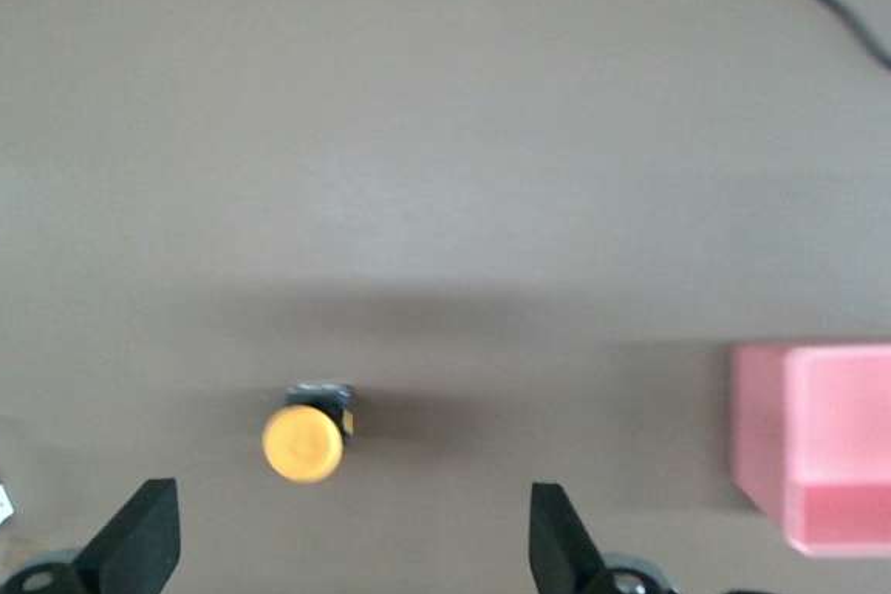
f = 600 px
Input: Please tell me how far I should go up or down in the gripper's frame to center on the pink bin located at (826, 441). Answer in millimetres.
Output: Down 66 mm
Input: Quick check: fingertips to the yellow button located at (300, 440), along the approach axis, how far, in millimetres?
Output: 137 mm
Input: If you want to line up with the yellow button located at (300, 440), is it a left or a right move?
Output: Left
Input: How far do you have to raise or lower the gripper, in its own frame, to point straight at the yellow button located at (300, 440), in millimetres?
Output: Down 37 mm
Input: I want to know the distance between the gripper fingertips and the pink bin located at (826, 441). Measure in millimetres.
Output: 354 mm
